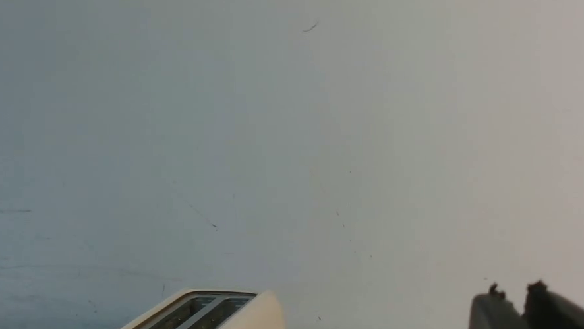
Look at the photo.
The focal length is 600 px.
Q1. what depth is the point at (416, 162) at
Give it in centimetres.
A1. 79.9 centimetres

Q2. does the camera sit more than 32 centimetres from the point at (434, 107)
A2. yes

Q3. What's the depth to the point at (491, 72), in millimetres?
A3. 752 millimetres

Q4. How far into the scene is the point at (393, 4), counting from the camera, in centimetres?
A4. 77.0 centimetres

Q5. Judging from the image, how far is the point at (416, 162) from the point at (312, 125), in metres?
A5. 0.150 metres

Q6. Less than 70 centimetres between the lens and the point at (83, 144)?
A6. no

